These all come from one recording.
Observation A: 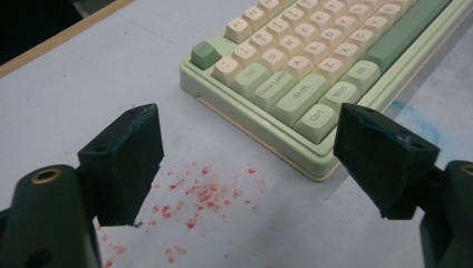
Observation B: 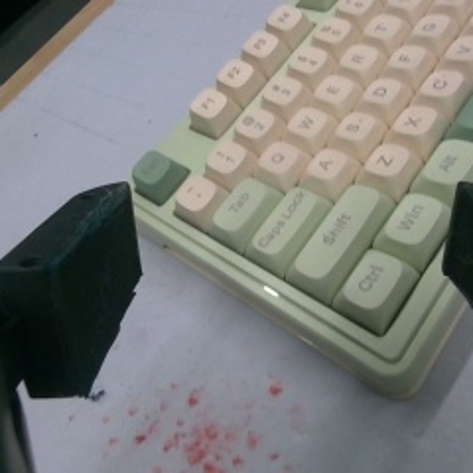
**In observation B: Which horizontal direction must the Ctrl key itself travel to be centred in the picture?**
left

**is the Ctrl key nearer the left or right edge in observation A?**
right

